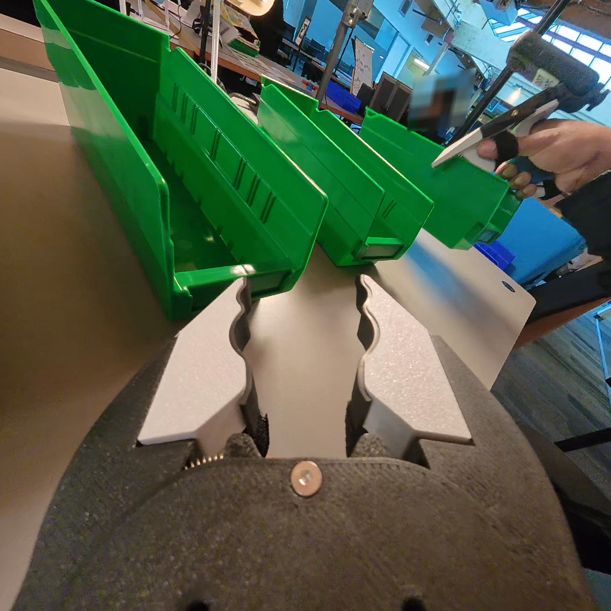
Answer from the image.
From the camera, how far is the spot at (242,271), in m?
0.168
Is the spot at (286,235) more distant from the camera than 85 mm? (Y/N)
Y
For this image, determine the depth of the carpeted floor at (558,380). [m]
2.414
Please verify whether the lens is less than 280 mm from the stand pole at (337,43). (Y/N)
N
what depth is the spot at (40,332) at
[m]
0.141
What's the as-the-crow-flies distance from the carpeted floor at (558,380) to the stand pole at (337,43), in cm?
321.0
